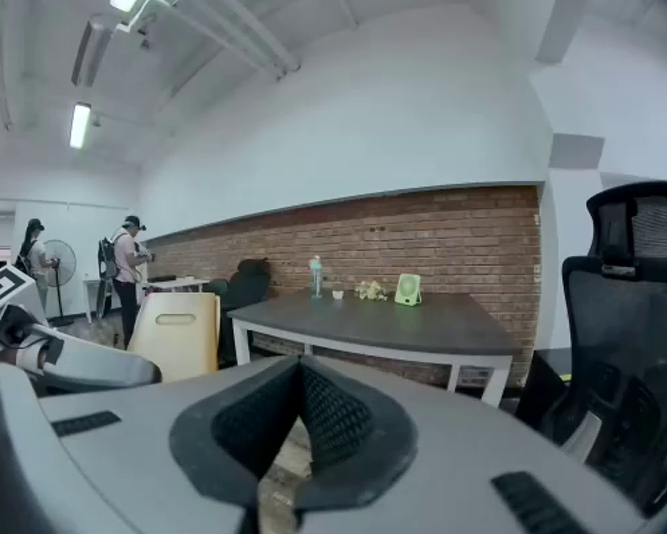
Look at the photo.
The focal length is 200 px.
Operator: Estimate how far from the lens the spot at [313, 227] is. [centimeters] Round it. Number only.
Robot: 161
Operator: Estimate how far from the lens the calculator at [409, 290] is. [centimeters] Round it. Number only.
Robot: 107
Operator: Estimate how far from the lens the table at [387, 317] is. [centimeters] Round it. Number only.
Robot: 88
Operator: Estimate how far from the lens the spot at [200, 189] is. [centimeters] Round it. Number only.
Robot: 199
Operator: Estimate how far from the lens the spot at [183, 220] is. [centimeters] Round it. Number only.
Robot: 219
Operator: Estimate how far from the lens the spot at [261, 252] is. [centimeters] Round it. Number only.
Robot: 184
